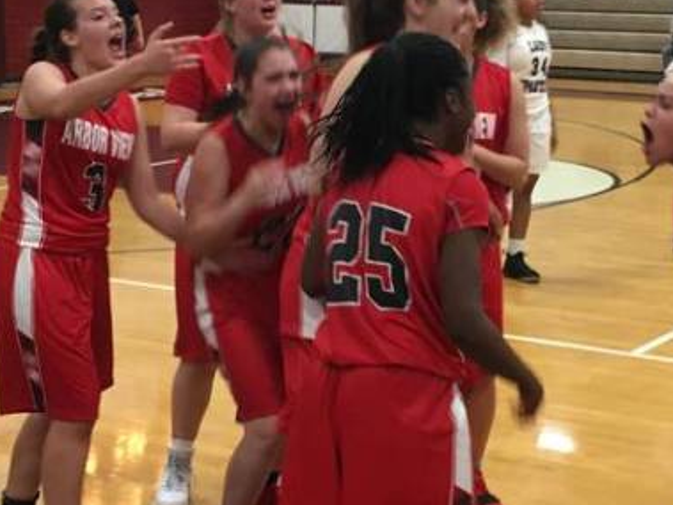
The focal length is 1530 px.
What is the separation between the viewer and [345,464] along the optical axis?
319 cm

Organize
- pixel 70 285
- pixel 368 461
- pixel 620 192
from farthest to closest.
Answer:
pixel 620 192 > pixel 70 285 > pixel 368 461

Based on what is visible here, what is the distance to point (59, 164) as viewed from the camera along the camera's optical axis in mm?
4479

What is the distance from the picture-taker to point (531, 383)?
10.4 ft

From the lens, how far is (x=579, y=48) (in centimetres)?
2379

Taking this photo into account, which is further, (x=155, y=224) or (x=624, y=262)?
(x=624, y=262)

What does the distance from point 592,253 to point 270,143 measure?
5.89 m

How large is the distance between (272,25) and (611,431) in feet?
7.62

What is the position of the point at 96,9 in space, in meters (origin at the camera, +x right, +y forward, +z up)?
(-0.69, 4.45, 0.70)

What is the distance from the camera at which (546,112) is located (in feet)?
32.0

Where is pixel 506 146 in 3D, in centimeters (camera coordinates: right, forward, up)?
(59, 529, 36)

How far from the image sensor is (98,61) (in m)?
4.45

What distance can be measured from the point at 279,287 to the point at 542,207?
743cm

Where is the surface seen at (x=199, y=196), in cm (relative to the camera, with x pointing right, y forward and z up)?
(-39, 442, 16)

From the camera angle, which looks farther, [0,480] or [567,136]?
[567,136]

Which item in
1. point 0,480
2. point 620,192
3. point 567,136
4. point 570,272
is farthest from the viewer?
point 567,136

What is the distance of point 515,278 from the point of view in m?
9.17

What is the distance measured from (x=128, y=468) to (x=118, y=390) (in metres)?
1.06

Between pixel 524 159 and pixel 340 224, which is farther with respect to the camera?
pixel 524 159

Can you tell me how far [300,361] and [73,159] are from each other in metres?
1.08

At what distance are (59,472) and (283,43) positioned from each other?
55.5 inches

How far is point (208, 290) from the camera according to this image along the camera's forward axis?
462cm

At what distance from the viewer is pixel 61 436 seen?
4.47m
